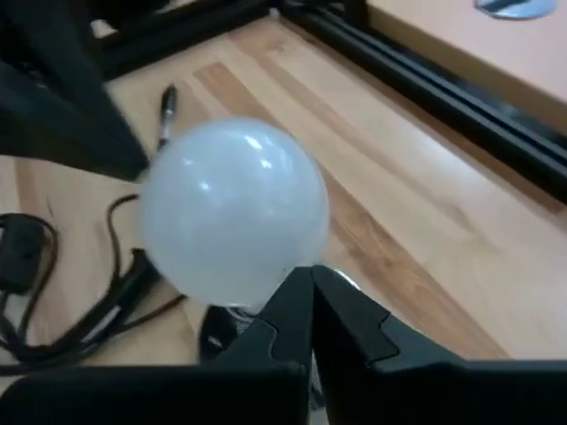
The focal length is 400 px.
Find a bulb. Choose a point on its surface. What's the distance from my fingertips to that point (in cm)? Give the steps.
Where the fingertips would meet: pixel (322, 284), depth ≈ 10.9 cm
Bulb: pixel (235, 197), depth ≈ 11.6 cm
Ahead = object depth - fingertip depth = 11.6 - 10.9 = 0.7 cm
Right of the fingertips ≈ -2.5 cm
Down from the fingertips ≈ -2.4 cm
Straight-line distance = √(ahead² + right² + down²) = √(0.7² + (-2.5)² + (-2.4)²) = 3.5 cm
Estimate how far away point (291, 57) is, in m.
0.418
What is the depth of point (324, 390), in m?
0.090
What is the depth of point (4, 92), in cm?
11.5
